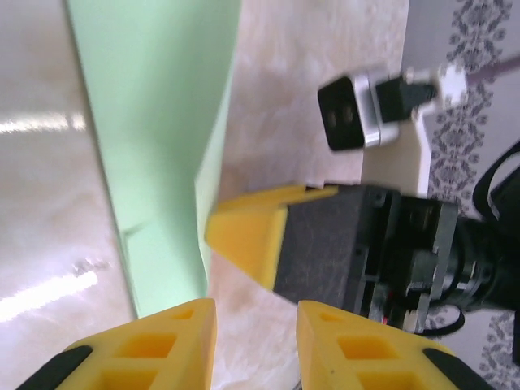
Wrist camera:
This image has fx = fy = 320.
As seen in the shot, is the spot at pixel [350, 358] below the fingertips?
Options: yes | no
yes
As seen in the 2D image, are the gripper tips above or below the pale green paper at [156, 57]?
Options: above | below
below
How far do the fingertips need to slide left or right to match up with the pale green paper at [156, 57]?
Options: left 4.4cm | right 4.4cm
left 4.4cm
